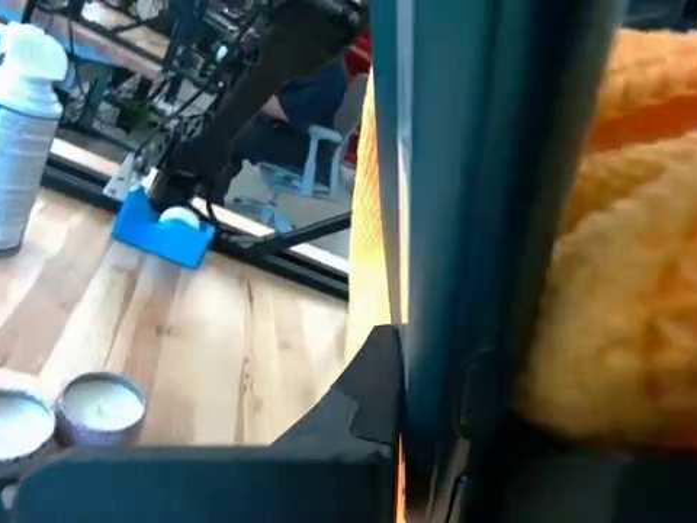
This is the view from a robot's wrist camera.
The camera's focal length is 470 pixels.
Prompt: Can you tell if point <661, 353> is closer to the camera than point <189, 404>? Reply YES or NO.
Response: YES

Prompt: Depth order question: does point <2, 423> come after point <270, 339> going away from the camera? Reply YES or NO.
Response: NO

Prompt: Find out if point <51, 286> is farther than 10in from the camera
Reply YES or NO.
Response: YES

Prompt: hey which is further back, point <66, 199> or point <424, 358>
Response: point <66, 199>

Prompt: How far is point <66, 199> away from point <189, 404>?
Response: 15.1in

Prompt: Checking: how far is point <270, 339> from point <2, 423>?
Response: 13.0in

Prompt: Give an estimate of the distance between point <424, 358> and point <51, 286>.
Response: 21.0in

